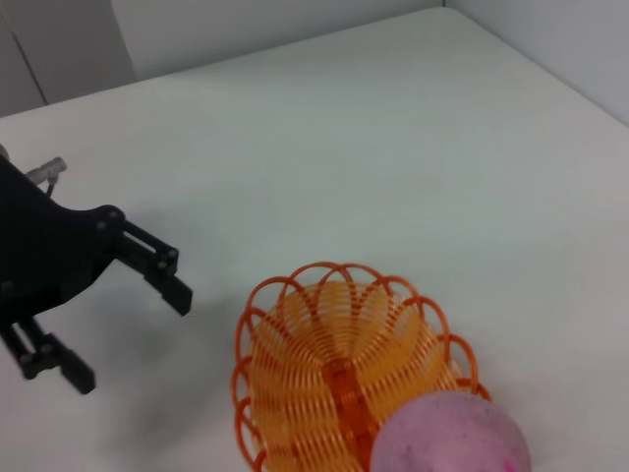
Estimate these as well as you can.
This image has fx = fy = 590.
What's the camera's distance to the basket at <343, 379>?
=> 35.4 centimeters
i need the depth for the spot at pixel <260, 347>
=> 34.9 centimeters
Which sits closer to the camera, the spot at pixel <471, 218> or the spot at pixel <156, 432>, in this frame?
=> the spot at pixel <156, 432>
